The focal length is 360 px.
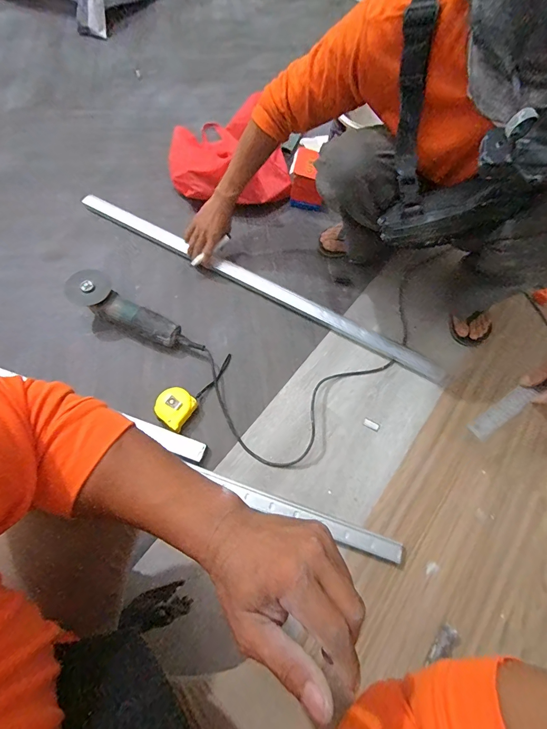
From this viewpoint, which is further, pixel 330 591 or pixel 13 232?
pixel 13 232

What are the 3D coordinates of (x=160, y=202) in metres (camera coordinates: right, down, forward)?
(-0.360, -0.518, 1.134)

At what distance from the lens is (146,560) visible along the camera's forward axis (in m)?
0.66

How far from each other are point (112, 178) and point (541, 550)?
149.1 cm

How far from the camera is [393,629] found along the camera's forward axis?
2.116 feet

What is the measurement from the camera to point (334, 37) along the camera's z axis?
0.58m

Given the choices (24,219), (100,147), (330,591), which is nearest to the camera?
(330,591)

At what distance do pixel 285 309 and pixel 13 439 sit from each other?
71.2 cm

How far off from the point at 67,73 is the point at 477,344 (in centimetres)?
162.4

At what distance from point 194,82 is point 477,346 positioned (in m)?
1.29

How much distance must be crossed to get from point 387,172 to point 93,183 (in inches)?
36.80

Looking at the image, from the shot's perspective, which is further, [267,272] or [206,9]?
[206,9]

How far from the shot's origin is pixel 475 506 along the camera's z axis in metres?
0.74

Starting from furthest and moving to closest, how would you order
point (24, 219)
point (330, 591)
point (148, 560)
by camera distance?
1. point (24, 219)
2. point (148, 560)
3. point (330, 591)

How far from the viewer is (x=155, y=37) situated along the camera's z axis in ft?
4.57

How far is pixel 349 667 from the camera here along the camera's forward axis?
8.94 inches

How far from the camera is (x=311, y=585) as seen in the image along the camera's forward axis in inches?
9.21

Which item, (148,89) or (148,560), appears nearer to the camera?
(148,560)

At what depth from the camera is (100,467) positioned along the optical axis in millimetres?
299

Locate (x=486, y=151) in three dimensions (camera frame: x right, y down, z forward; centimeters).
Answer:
(23.3, -23.3, 39.0)

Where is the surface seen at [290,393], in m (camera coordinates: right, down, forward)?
(0.040, 0.067, 0.822)

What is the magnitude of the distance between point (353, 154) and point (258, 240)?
1.318 feet

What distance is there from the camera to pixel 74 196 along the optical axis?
104.9cm
